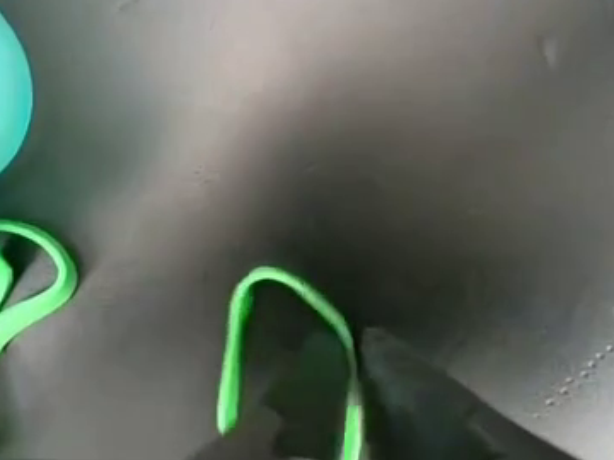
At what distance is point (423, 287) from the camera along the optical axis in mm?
107

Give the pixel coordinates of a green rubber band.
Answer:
[280,360]

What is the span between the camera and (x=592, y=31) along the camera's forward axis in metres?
0.10

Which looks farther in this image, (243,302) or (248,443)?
(243,302)

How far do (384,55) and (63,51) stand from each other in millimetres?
59

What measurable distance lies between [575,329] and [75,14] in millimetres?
112

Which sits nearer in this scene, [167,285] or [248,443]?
[248,443]

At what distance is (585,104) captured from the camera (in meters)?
0.10

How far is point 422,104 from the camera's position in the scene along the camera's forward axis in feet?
0.34

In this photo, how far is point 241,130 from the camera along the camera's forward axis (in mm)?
104

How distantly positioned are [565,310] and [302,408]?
2.48 inches

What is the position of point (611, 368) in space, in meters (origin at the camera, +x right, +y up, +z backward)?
(0.060, -0.027, -0.109)

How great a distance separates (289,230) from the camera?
106 millimetres

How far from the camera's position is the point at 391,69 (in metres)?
0.10

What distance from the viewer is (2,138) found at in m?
0.09

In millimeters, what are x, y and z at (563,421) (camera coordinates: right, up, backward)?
(51, -39, -111)

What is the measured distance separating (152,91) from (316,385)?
0.06 meters
